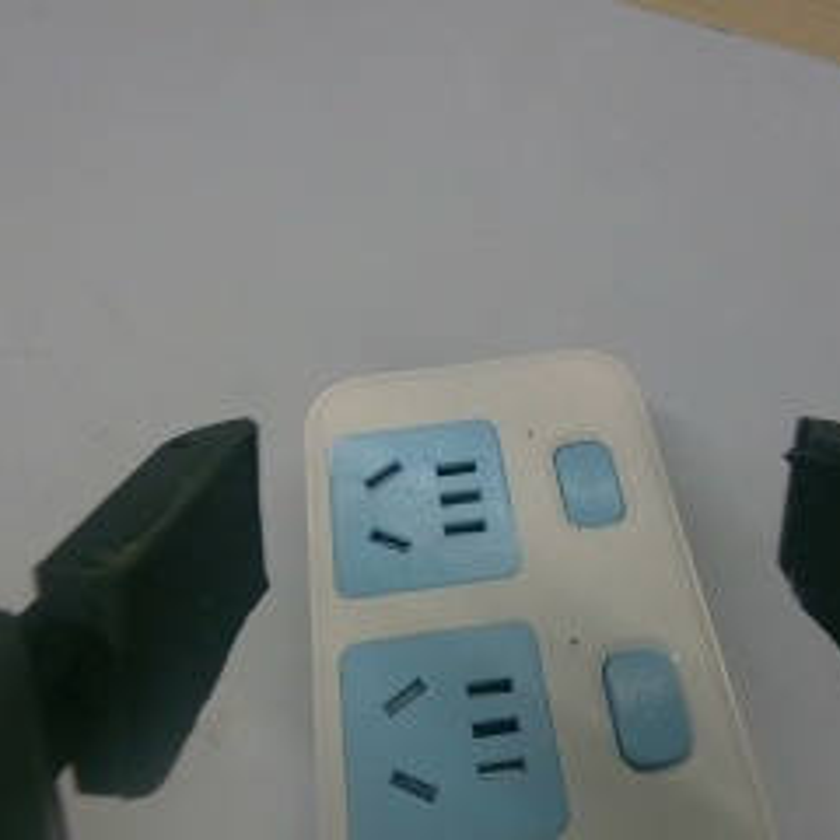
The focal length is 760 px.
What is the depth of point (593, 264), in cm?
21.6
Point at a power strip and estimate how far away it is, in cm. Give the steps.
Pixel: (526, 712)
Endpoints: (312, 610), (700, 595)
Size in pixels = √((700 - 312)² + (610 - 595)²) = 388 px
Actual size ≈ 6.9 cm
Depth = focal length × actual size / size in pixels = 760 × 6.9 / 388 = 13.5 cm
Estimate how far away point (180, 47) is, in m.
0.278
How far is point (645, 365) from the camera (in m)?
0.196
